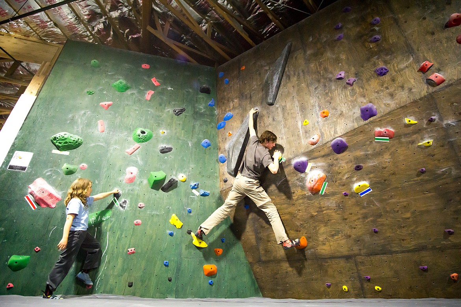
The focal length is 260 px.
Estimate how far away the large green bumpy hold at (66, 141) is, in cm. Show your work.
Edges: (52, 143), (81, 137)
Real span ~ 36.1 cm
Span in the image = sqrt((81 - 52)**2 + (143 - 137)**2) = 30 px
Distance = focal length * real span / span in the image = 260 * 36.1 / 30 = 312.9 cm
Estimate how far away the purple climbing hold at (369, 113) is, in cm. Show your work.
Edges: (360, 115), (376, 107)
Real span ~ 17.3 cm
Span in the image = sqrt((376 - 360)**2 + (115 - 107)**2) = 18 px
Distance = focal length * real span / span in the image = 260 * 17.3 / 18 = 249.9 cm
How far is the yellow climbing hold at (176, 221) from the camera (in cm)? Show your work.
Edges: (171, 216), (181, 228)
Real span ~ 18.8 cm
Span in the image = sqrt((181 - 171)**2 + (228 - 216)**2) = 16 px
Distance = focal length * real span / span in the image = 260 * 18.8 / 16 = 305.5 cm
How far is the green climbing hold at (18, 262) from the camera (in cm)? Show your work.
Edges: (7, 262), (28, 262)
Real span ~ 21.0 cm
Span in the image = 28 - 7 = 21 px
Distance = focal length * real span / span in the image = 260 * 21.0 / 21 = 260.0 cm
